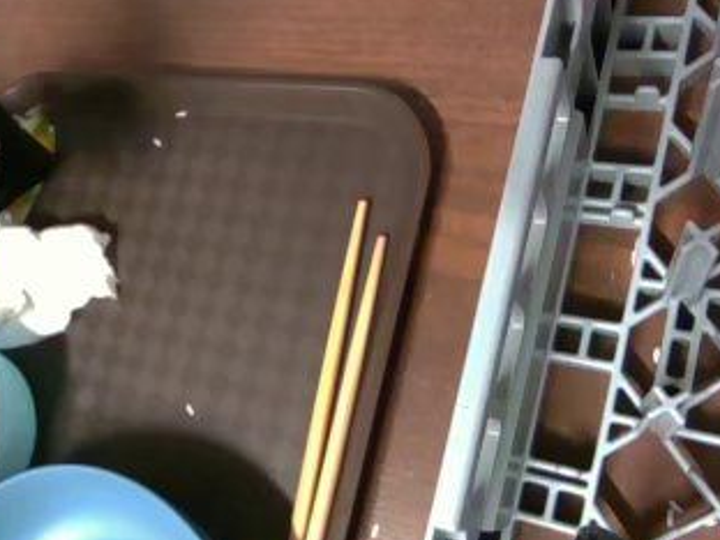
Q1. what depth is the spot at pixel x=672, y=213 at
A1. 329 mm

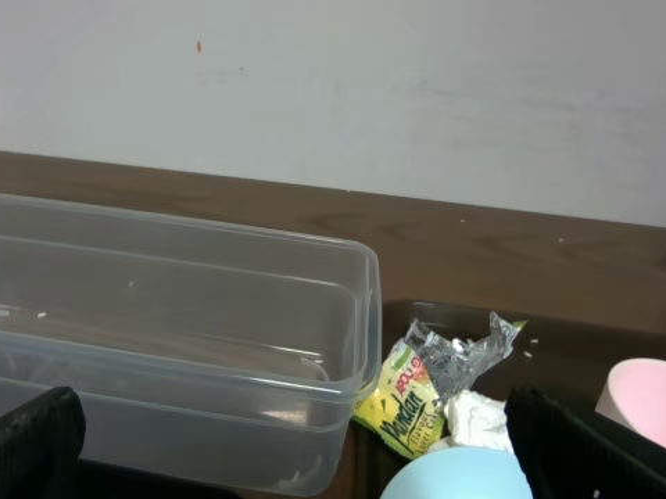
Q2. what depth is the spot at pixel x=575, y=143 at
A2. 577 mm

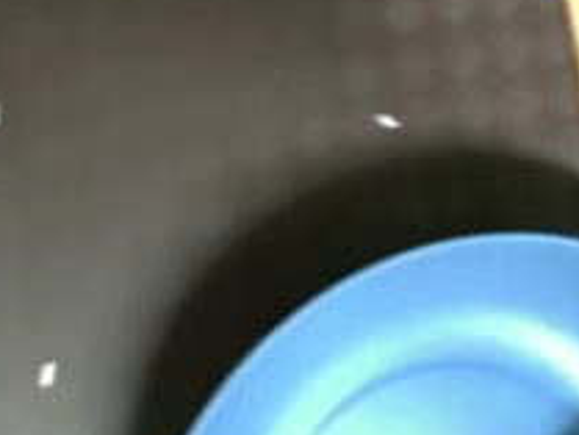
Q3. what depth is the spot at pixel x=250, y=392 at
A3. 239 mm

